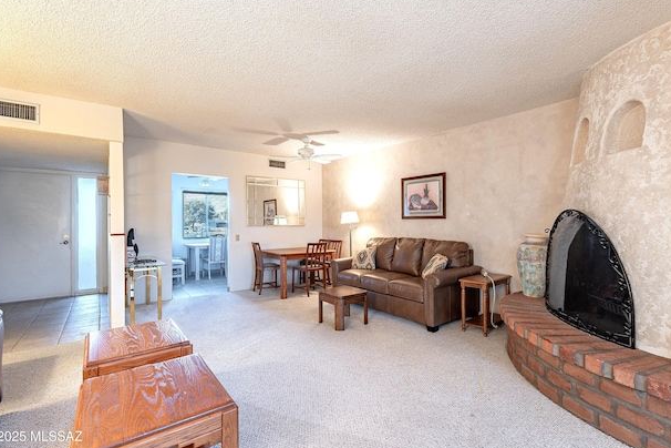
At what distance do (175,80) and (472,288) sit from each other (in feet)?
12.7

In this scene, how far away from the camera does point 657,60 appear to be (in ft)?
6.80

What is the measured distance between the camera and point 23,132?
3291mm

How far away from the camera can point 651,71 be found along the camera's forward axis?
210cm

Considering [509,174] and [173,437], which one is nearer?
[173,437]

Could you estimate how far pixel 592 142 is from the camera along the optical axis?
8.29 ft

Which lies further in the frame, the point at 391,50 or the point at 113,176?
the point at 113,176

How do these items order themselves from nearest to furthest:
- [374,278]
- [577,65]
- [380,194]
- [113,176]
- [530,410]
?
1. [530,410]
2. [577,65]
3. [113,176]
4. [374,278]
5. [380,194]

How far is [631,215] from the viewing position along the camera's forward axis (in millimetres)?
2124

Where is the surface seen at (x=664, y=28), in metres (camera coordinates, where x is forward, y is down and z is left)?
(2.05, -1.25, -2.11)

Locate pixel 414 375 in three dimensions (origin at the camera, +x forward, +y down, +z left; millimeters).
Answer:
(2611, 1207, -635)

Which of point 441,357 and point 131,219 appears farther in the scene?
point 131,219

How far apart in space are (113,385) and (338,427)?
1.23m

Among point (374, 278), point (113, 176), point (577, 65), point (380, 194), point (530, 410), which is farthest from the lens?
point (380, 194)

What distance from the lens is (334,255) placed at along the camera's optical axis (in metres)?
6.03

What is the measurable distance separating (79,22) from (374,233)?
4.55 metres

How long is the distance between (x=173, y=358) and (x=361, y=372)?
4.65ft

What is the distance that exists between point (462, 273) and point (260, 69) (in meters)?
3.03

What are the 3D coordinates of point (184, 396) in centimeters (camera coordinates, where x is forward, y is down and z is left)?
(150, 78, 68)

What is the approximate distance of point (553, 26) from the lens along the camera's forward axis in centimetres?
207

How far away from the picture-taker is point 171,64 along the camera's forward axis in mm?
2606

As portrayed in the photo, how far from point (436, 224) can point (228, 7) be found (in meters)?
3.76

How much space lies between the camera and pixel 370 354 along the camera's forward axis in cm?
302
